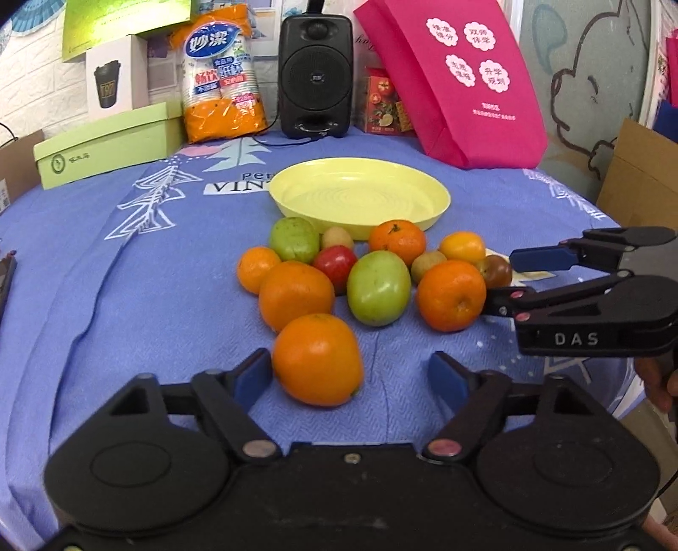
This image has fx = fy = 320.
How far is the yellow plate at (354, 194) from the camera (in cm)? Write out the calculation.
Physical span ~ 17.7 cm
Edge pixels: (269, 187), (445, 209)
Span in pixels = sqrt((445 - 269)**2 + (209 - 187)**2) = 177 px
Distance = focal length * physical span / span in pixels = 320 * 17.7 / 177 = 32.0 cm
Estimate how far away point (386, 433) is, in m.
0.131
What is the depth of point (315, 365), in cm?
12.6
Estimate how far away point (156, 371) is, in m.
0.144
